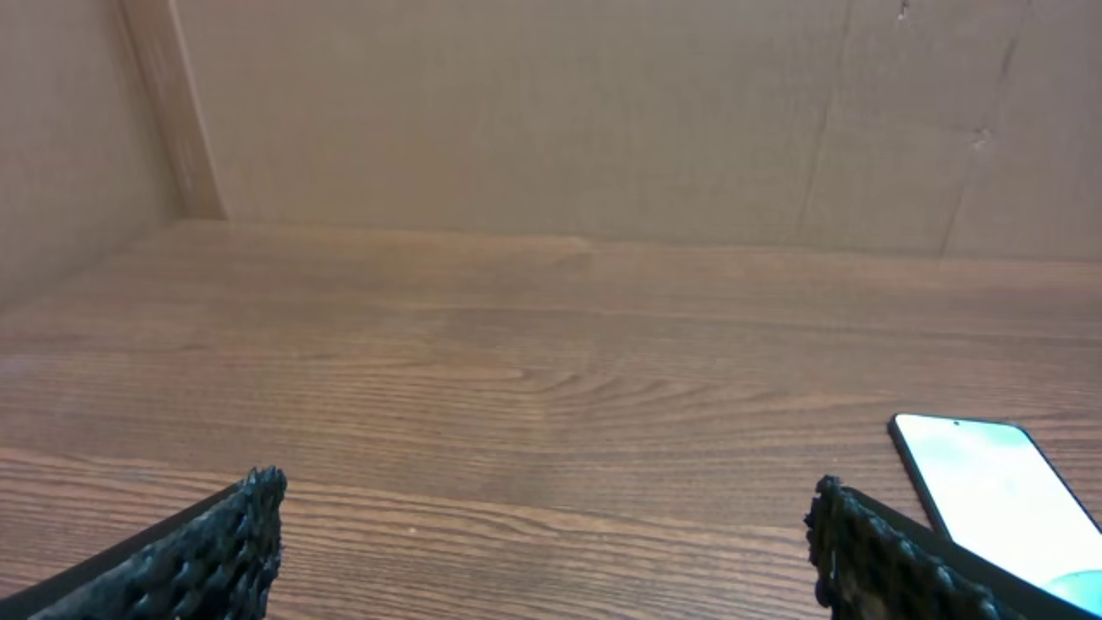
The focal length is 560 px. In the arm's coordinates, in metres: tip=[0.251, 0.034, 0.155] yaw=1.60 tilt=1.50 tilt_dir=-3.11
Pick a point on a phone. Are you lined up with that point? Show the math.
Phone: pixel (1001, 505)
Where the gripper would land if lowered vertically: below the picture
Gap right in the picture ≈ 0.235 m
Gap up in the picture ≈ 0.134 m
Picture right, in the arm's axes = (cos(yaw), sin(yaw)) = (cos(1.60), sin(1.60)) = (-0.029, 1.000)
Picture up, in the arm's axes = (-sin(yaw), cos(yaw)) = (-1.000, -0.029)
Move = gap right · picture right + gap up · picture up = 0.235 · (-0.029, 1.000) + 0.134 · (-1.000, -0.029) = (-0.141, 0.231) m
Goal = tip + move = (0.251, 0.034) + (-0.141, 0.231) = (0.110, 0.265) m
Length of the move = √((-0.141)² + 0.231²) = 0.271 m
Lined up (within 0.02 m)? 0.271 ≥ 0.02, so no
